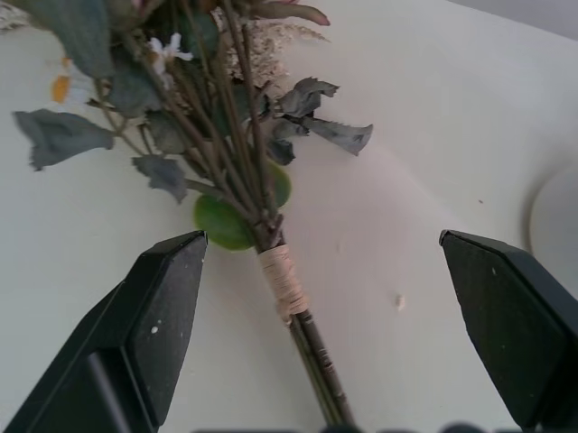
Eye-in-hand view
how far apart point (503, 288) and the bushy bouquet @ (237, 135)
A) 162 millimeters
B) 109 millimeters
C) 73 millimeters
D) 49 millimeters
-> B)
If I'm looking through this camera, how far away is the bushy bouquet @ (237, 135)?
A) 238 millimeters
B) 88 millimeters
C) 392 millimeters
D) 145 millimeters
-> D)
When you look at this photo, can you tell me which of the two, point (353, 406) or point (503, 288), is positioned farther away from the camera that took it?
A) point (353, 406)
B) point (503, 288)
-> A)
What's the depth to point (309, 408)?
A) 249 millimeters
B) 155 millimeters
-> B)
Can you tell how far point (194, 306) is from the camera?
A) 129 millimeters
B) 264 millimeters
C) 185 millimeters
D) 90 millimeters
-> D)
